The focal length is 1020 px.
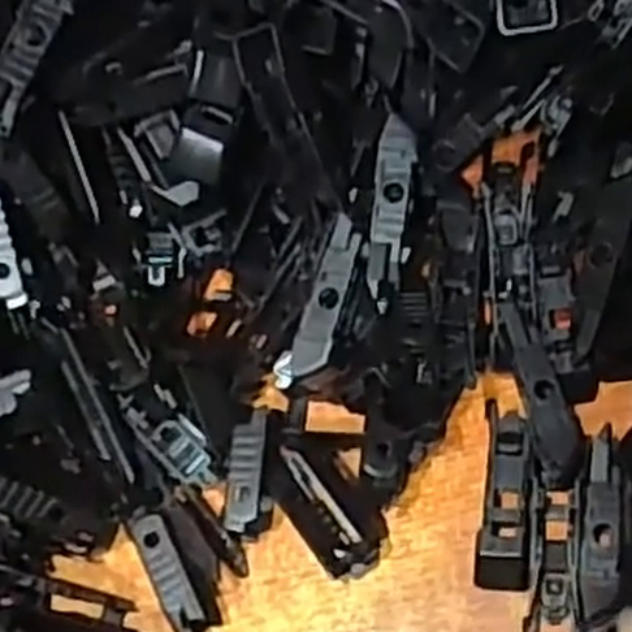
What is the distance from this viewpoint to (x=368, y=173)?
0.36m

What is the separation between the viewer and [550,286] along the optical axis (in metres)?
0.37

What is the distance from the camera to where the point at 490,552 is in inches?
13.26

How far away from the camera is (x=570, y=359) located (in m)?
0.36

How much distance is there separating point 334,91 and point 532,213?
0.08 meters

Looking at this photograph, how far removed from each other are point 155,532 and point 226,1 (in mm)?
184

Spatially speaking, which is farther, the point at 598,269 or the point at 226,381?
the point at 226,381

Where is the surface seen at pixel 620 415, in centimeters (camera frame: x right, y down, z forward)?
(10.9, 3.5, 35.4)

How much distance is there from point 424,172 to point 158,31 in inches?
3.95

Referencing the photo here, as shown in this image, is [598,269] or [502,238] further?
[502,238]

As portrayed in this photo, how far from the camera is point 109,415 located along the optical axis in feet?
1.23

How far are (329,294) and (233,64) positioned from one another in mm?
80

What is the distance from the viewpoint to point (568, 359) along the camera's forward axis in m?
0.36

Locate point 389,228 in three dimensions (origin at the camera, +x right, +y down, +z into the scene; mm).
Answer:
(26, -30, 357)

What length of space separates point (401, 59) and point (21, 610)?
0.24 m

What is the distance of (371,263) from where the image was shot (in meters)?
0.35

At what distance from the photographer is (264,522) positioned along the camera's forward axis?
1.215ft

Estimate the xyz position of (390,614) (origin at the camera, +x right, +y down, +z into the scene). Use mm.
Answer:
(26, 105, 349)

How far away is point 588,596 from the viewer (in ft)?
1.06

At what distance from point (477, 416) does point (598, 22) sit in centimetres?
14.5
